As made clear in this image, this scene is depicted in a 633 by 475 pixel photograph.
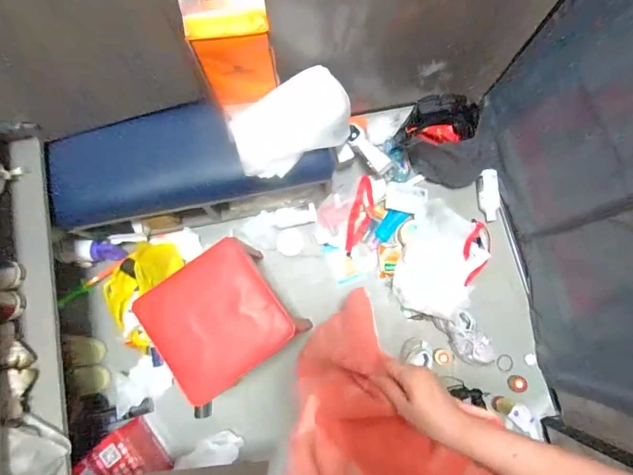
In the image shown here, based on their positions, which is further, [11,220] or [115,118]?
[115,118]

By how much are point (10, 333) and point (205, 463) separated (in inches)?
26.18

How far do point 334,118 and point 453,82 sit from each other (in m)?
0.506

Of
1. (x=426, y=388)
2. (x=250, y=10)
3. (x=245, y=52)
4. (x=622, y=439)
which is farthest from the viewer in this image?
(x=622, y=439)

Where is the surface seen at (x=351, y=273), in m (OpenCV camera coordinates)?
(0.122, 0.124, 1.308)

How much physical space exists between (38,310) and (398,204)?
1066 millimetres

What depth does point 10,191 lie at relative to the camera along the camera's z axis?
941 mm

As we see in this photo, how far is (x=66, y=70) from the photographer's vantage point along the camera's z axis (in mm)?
1002

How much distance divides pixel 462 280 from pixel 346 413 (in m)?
0.749

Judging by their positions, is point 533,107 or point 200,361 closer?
point 200,361

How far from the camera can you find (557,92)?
1.058 meters

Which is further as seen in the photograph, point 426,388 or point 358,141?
point 358,141

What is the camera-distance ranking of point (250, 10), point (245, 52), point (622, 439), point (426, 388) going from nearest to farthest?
point (426, 388), point (250, 10), point (245, 52), point (622, 439)

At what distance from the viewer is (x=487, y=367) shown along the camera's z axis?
1.234 m

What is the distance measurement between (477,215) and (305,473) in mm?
1068

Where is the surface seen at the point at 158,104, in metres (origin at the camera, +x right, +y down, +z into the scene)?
(-0.493, -0.413, 1.184)

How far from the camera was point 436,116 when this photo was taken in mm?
1156

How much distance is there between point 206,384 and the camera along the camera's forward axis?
0.817m

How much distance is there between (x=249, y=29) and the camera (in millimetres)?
774

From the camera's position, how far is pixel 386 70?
1290 mm

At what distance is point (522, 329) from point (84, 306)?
1429 mm

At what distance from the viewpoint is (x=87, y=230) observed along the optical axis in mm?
1157

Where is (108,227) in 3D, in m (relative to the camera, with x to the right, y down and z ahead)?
(-0.652, -0.031, 1.191)
